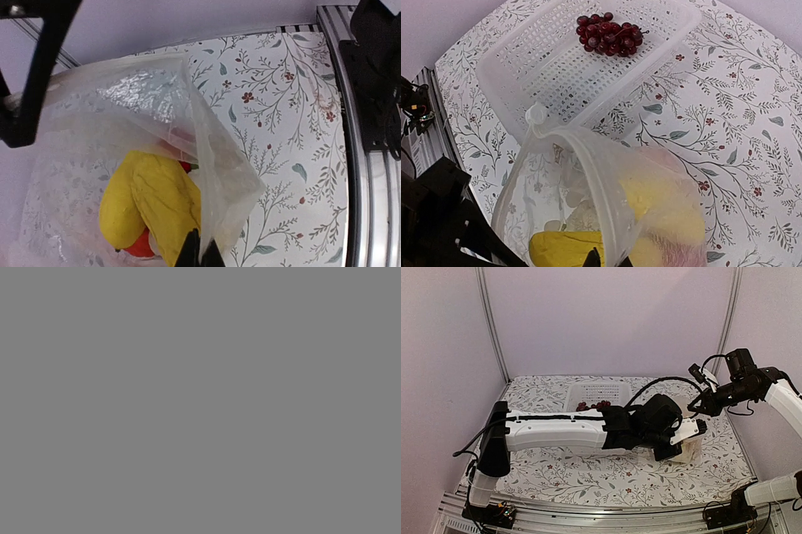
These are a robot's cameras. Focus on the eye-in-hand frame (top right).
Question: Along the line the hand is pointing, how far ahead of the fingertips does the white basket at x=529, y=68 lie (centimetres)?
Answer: about 41 centimetres

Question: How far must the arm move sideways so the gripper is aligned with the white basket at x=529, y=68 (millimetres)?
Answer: left by 155 millimetres

